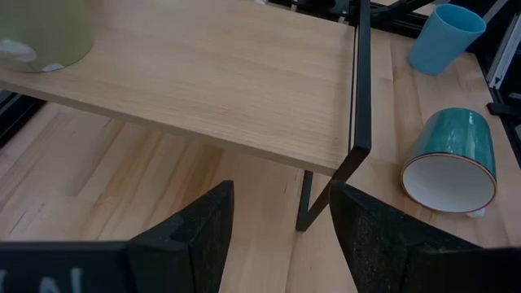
fingertip-to-pale yellow-green mug at pixel (x=45, y=32) displacement:
left 16.6 centimetres / up 7.0 centimetres / forward 10.8 centimetres
lateral correction for the ribbed teal ceramic mug at pixel (x=449, y=168):
right 20.7 centimetres
TCP to the ribbed teal ceramic mug at pixel (x=449, y=168) along tool axis:
18.2 centimetres
